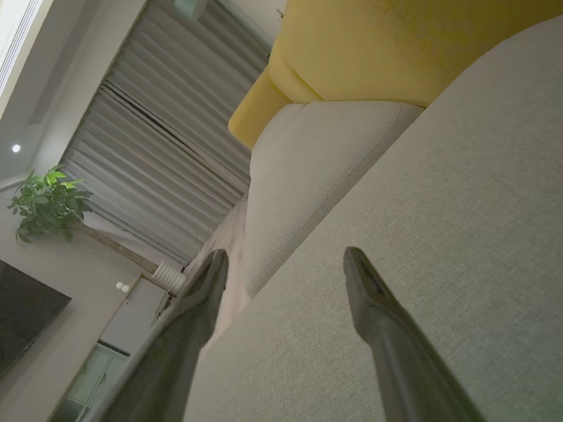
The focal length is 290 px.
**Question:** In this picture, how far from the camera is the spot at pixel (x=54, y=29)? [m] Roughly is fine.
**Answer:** 2.63 m

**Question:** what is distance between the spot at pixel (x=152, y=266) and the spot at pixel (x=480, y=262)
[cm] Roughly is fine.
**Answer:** 359 cm

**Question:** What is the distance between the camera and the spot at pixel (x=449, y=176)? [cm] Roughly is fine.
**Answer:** 26 cm

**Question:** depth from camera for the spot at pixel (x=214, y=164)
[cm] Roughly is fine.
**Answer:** 367 cm

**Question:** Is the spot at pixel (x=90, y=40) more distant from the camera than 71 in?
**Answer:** yes

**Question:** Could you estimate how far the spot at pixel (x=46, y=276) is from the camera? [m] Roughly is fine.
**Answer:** 2.59 m

